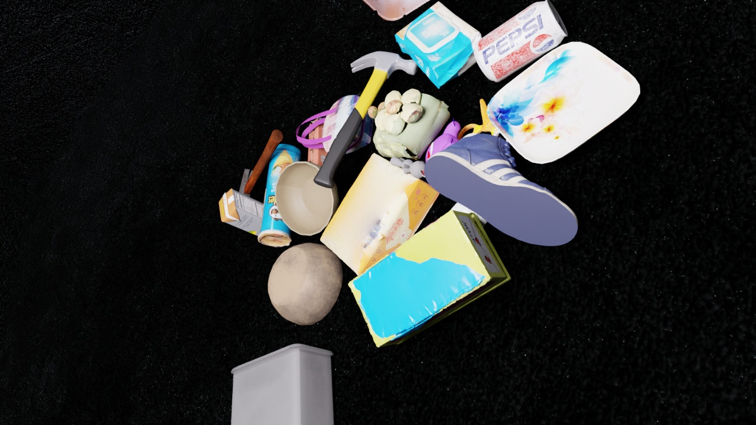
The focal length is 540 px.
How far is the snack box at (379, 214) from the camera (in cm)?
96.9
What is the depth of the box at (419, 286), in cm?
82.3
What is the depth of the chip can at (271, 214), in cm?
120.8
